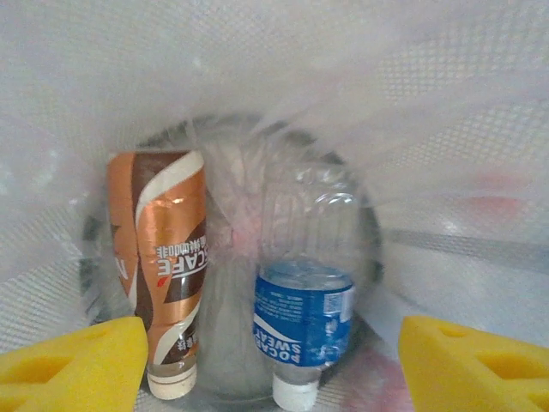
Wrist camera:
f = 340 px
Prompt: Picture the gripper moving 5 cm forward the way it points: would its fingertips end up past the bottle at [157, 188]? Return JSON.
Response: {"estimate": false}

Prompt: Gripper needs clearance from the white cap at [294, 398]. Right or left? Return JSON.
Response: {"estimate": "left"}

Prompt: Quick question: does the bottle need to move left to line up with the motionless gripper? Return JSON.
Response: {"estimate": false}

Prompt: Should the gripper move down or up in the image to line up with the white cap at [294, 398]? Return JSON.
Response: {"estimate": "down"}

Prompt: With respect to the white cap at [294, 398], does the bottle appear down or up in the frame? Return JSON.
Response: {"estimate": "up"}

